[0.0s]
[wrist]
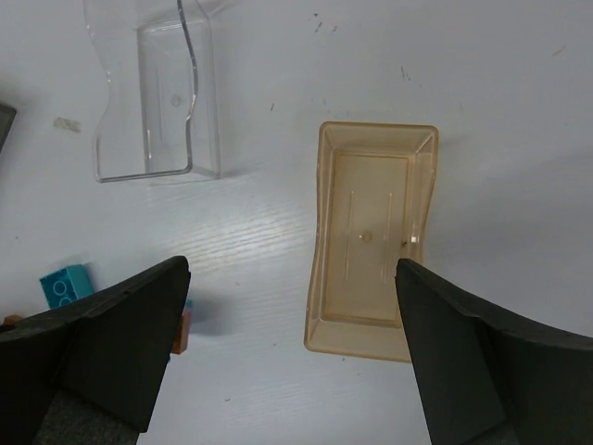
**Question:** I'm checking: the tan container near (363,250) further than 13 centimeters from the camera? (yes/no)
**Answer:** yes

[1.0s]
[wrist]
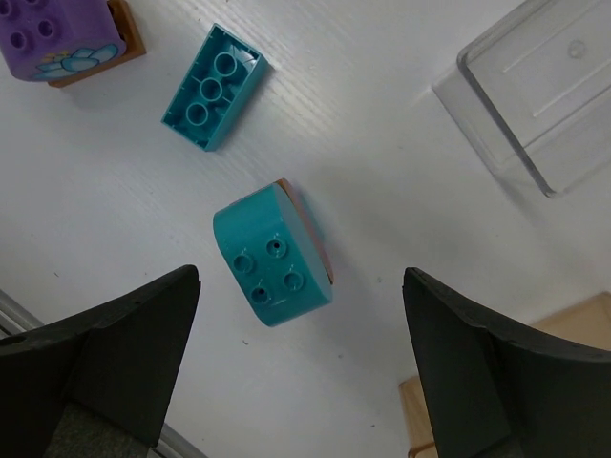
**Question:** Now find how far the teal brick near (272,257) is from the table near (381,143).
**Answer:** 11.4 centimeters

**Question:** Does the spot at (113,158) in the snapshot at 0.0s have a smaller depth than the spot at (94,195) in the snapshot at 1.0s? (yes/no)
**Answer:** no

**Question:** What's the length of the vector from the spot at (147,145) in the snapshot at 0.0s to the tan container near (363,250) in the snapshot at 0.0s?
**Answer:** 22.0 centimeters

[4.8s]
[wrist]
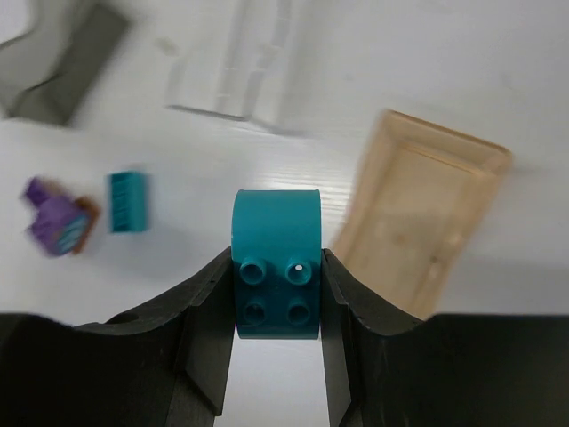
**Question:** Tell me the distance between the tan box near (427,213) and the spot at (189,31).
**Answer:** 29.4 centimeters

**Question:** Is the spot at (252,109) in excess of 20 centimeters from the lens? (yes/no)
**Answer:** yes

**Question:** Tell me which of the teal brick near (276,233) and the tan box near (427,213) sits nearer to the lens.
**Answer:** the teal brick

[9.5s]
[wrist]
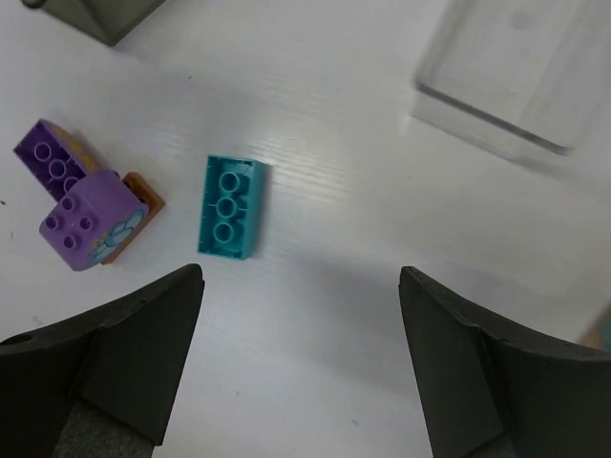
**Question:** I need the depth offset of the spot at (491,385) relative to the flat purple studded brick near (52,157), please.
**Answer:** -18.1 centimeters

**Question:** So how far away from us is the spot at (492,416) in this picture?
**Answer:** 7.1 centimeters

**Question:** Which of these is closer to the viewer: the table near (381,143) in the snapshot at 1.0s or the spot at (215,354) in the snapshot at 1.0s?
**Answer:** the table near (381,143) in the snapshot at 1.0s

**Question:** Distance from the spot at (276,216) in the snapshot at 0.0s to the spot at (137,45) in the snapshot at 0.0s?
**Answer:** 21.0 centimeters

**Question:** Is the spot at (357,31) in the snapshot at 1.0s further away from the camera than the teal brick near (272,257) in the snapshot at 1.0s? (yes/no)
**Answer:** yes

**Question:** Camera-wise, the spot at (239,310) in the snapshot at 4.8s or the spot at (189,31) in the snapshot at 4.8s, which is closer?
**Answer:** the spot at (239,310) in the snapshot at 4.8s

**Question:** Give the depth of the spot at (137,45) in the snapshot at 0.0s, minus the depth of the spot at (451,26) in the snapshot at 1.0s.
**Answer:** 12.6 centimeters

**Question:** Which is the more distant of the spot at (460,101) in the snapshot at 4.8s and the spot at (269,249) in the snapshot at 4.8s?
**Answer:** the spot at (460,101) in the snapshot at 4.8s

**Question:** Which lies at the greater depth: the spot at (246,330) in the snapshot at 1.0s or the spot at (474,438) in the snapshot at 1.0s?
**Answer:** the spot at (246,330) in the snapshot at 1.0s

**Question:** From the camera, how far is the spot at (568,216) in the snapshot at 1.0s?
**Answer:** 23.2 centimeters

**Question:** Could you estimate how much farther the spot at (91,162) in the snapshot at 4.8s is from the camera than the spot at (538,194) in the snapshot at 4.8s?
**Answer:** 15.7 centimeters

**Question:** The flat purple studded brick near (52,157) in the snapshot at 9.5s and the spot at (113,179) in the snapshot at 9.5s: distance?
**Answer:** 5.7 centimeters

